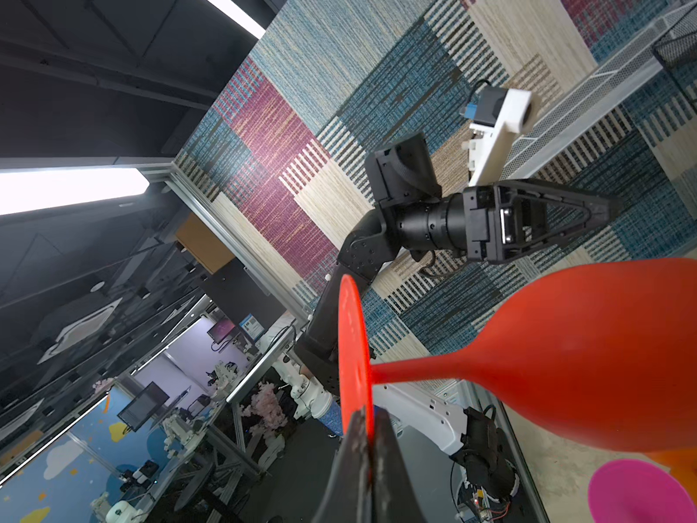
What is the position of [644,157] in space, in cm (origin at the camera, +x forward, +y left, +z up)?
(60.1, -65.5, 21.5)

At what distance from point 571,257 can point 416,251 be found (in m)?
0.575

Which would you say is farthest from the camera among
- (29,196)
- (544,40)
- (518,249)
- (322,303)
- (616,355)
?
(544,40)

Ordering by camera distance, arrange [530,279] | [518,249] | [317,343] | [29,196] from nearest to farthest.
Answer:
[518,249] → [317,343] → [29,196] → [530,279]

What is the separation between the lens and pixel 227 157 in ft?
2.478

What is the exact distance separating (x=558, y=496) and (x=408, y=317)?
448mm

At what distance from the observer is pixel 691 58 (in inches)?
16.59

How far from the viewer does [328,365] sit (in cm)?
46.2

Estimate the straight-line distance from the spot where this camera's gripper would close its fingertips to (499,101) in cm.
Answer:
27.4

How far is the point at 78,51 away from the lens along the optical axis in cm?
207.9

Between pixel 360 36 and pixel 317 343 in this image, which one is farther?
pixel 360 36

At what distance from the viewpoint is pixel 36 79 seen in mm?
2033

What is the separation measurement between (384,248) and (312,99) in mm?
491

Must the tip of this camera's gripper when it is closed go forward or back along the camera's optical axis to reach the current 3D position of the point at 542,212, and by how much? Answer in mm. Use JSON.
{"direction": "forward", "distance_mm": 141}

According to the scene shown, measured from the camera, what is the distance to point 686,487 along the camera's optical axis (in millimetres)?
247

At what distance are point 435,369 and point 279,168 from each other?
703 mm

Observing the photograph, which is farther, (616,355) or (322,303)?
(322,303)

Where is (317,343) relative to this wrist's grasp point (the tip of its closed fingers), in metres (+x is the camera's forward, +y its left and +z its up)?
(0.354, 0.051, -0.066)

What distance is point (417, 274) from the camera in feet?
2.537

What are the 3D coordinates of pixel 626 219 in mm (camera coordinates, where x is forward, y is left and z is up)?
(644, -652, 92)

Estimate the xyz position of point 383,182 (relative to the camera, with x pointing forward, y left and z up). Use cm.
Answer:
(32.5, -4.0, 8.2)

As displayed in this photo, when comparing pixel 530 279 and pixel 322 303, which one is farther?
pixel 530 279

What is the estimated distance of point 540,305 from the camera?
0.119 metres

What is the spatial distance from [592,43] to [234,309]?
105.7cm

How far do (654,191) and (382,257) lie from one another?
72.0cm

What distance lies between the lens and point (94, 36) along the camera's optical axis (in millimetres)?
2316

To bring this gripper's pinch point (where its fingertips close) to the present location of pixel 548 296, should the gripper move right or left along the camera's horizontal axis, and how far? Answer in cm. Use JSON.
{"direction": "right", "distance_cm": 8.0}
